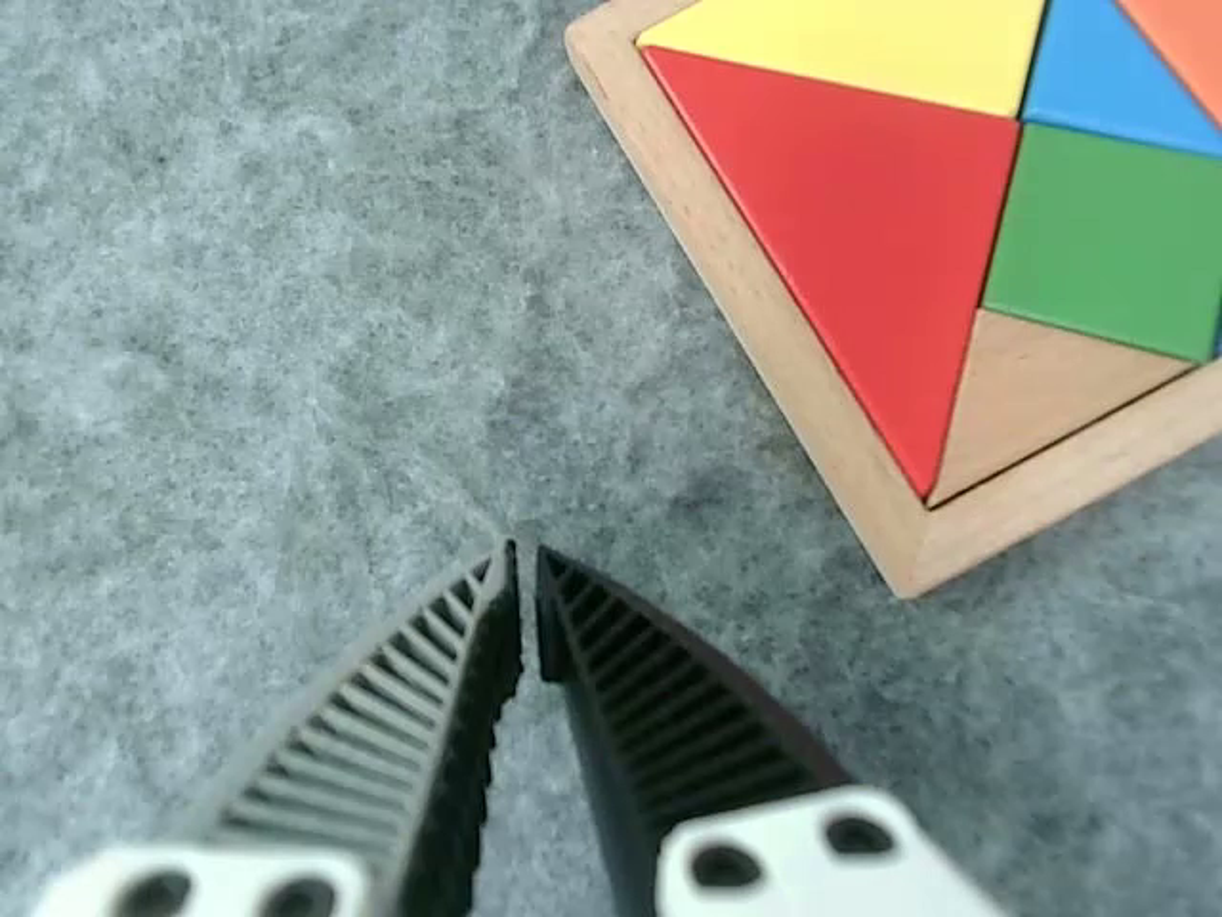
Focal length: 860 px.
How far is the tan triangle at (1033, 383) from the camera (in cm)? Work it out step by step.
Real size ≈ 2.3 cm
Endpoints: (996, 314), (1061, 436)
Apparent size = √((1061 - 996)² + (436 - 314)²) = 138 px
Depth = focal length × real size / apparent size = 860 × 2.3 / 138 = 14.3 cm
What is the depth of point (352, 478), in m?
0.161
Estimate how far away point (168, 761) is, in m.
0.154
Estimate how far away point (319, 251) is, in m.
0.171
